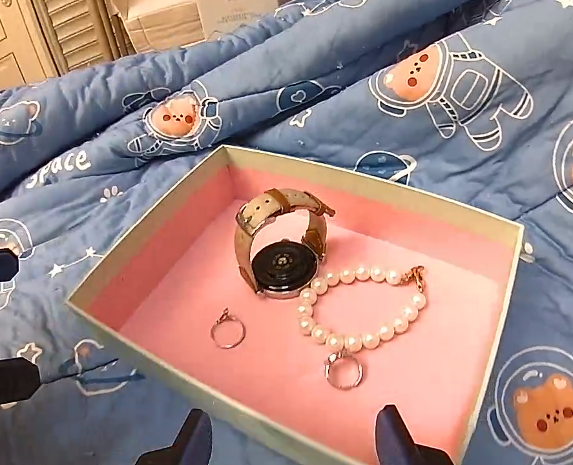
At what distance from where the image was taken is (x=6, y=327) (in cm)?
22.4

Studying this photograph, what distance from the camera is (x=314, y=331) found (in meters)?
0.20

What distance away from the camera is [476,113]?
237 mm

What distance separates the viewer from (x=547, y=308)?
0.648 feet

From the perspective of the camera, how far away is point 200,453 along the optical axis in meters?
0.10

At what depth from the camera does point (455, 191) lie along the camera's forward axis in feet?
0.87

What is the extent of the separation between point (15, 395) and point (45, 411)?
0.10 m

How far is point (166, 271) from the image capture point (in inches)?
9.80

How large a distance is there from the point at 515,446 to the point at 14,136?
42.8 centimetres

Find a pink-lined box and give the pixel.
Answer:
(141, 330)

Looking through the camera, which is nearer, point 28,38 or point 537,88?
point 537,88

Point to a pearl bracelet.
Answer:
[361,317]

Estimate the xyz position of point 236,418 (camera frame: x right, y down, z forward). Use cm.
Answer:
(-2.1, 7.5, 14.7)

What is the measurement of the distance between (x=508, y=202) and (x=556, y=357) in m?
0.11

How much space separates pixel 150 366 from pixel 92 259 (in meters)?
0.14

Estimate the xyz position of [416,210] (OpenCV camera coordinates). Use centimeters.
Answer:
(7.3, -1.4, 21.8)

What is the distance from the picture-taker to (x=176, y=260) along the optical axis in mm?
256

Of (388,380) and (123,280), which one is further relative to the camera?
(123,280)

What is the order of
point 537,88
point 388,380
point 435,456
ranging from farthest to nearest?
point 537,88
point 388,380
point 435,456

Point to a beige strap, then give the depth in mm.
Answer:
(280, 259), 234 mm
